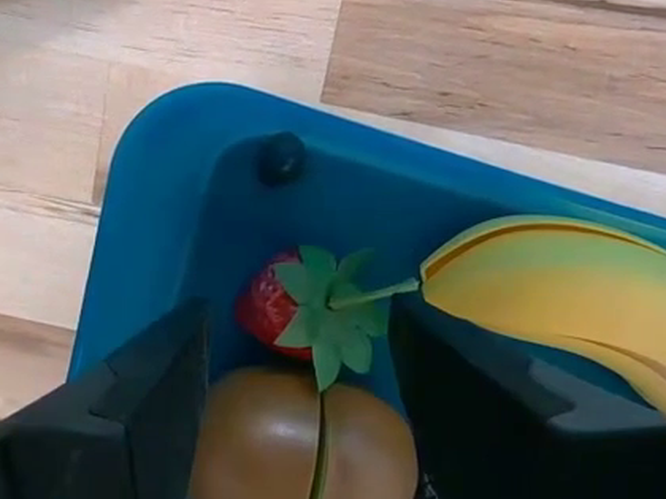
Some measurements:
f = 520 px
Operator: To extend this photo's scene beyond the yellow banana, continuing away from the gripper, should I add canvas on the left or right edge?
Robot: right
Operator: Is 'go left' good advice for getting the gripper to the yellow banana, judging by the camera view?
Robot: no
